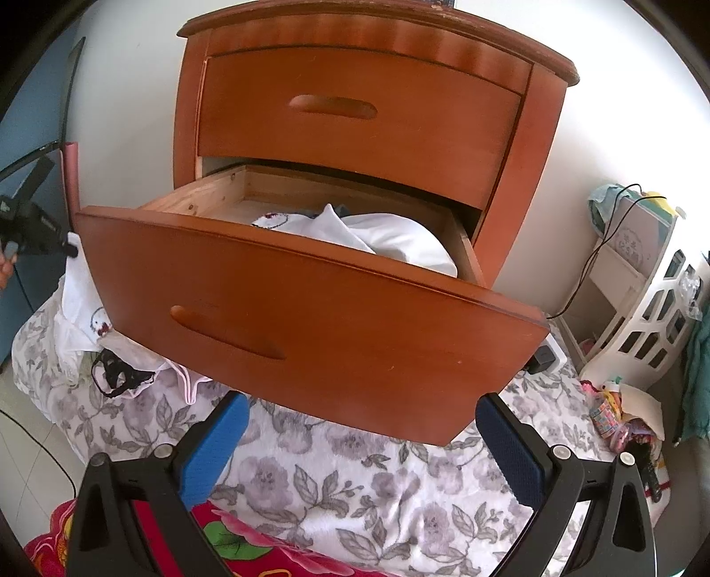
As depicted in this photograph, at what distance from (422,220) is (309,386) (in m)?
0.316

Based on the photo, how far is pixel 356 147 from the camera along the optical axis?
254 millimetres

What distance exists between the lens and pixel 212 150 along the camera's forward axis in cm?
27.4

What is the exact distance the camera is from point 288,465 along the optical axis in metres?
0.278

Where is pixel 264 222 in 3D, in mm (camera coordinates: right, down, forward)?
(-109, -103, 285)

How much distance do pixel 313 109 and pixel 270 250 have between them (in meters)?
0.221

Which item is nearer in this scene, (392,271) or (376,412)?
(392,271)

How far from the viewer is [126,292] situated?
0.564ft

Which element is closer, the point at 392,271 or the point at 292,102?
the point at 392,271

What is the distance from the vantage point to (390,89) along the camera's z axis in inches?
8.18

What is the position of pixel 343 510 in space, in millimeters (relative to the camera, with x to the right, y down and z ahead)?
(-18, 220, 246)

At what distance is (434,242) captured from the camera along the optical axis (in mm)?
258

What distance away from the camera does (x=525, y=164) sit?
0.717 ft

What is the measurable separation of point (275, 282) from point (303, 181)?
323 mm

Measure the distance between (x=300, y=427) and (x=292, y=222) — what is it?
0.251 metres

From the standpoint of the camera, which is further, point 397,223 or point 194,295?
point 397,223

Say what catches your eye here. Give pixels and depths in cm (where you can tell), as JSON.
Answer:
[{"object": "red flowered blanket", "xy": [249, 546]}, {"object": "white rack", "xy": [643, 310]}, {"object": "white underwear", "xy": [80, 289]}, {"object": "floral bedspread", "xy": [337, 479], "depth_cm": 27.7}, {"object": "black lace garment", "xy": [116, 373]}]

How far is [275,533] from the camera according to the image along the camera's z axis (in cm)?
20.8
